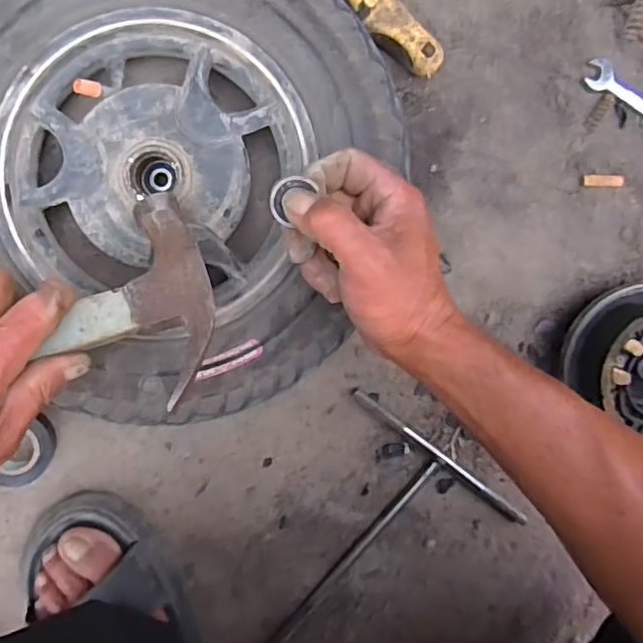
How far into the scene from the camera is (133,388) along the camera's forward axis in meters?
0.40

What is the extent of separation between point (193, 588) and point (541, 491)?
31.9 centimetres

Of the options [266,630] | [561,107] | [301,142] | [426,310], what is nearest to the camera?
[426,310]

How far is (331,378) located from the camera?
0.51 metres

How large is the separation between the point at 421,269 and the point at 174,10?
23.1cm

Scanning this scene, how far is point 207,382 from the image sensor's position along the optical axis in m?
0.41

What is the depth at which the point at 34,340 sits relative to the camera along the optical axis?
0.961 feet

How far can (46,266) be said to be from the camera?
396mm

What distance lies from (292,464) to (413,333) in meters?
0.22

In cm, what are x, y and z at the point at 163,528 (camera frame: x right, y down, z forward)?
(-13.2, 16.3, 50.4)

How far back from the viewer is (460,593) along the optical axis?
0.57m

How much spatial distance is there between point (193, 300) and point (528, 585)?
0.41 meters

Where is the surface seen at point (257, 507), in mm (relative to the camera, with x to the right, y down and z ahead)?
(-58, 149, 522)

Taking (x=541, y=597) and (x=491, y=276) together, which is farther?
(x=541, y=597)

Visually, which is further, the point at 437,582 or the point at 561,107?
the point at 437,582

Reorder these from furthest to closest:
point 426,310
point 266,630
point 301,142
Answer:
point 266,630 > point 301,142 > point 426,310

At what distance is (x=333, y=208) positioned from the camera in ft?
1.03

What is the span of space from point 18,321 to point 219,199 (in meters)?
0.16

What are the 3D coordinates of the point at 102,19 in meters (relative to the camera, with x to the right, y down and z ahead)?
(-0.145, -0.198, 0.366)

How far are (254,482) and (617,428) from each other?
0.943 feet

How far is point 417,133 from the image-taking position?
485 mm

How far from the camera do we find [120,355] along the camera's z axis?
400 mm
